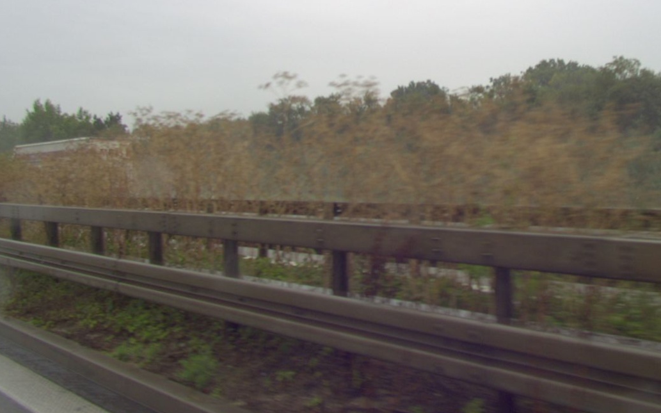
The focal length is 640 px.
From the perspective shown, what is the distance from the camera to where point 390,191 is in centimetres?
500

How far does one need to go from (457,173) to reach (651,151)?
177 cm

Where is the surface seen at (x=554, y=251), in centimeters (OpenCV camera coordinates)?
(125, 25, 345)

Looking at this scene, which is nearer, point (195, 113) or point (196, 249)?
point (195, 113)

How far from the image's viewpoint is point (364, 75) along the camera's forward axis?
4.86 metres

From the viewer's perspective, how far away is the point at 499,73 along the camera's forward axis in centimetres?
505

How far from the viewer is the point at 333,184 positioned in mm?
5092

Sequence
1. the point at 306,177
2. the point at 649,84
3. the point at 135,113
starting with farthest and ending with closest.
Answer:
the point at 649,84, the point at 135,113, the point at 306,177

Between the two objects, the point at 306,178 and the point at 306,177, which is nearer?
the point at 306,178

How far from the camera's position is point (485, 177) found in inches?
184

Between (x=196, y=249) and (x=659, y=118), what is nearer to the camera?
(x=196, y=249)

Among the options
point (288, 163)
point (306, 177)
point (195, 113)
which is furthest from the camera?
point (195, 113)

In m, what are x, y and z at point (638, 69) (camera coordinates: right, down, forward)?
(14.38, -6.22, 28.08)

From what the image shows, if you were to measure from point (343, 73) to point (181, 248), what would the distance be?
5.19 meters

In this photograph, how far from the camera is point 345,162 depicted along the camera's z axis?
496 cm

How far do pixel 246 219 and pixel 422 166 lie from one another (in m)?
1.36

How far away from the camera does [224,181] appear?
7305 mm

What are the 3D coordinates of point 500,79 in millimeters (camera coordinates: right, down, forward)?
(1396, -1012, 5065)

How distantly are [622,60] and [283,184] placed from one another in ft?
93.2

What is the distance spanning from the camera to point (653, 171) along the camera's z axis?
3.05 meters

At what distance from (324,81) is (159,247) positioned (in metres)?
4.82

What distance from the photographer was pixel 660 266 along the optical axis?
259cm

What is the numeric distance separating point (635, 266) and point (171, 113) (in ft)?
17.9
